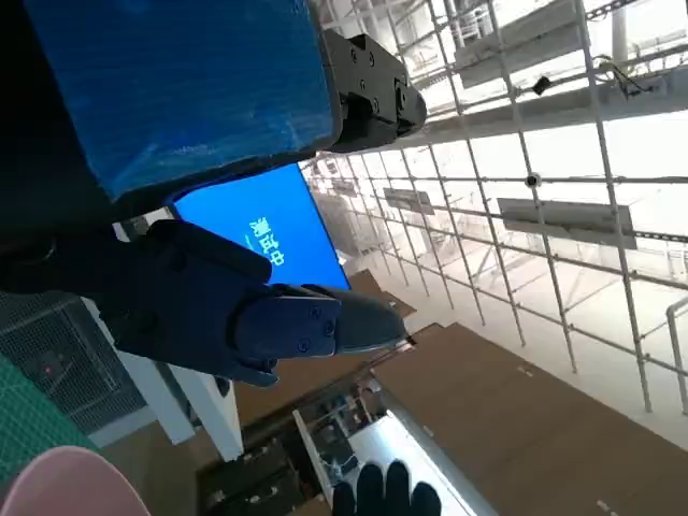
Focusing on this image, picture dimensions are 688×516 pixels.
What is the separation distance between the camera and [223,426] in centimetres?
107.0

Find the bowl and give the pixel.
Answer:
(63, 483)

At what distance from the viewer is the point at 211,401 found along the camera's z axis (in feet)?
3.452
